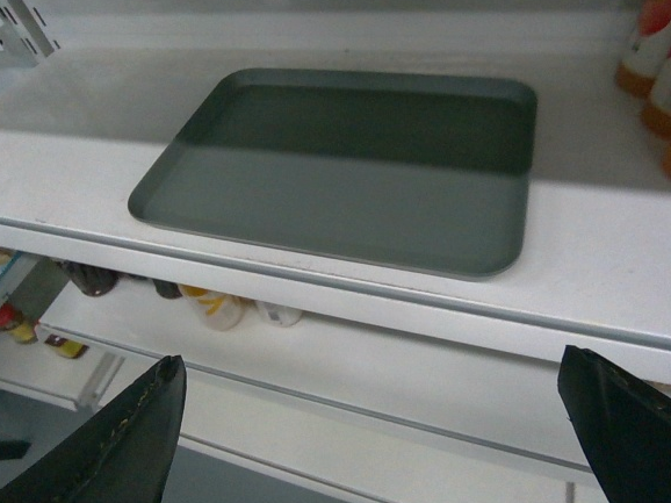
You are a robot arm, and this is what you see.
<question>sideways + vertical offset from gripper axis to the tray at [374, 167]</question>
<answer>Move 0.028 m to the right and 0.070 m down.</answer>
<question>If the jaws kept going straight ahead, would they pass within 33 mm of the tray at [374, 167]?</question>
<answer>no</answer>
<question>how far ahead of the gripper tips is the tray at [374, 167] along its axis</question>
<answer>0.346 m ahead.</answer>
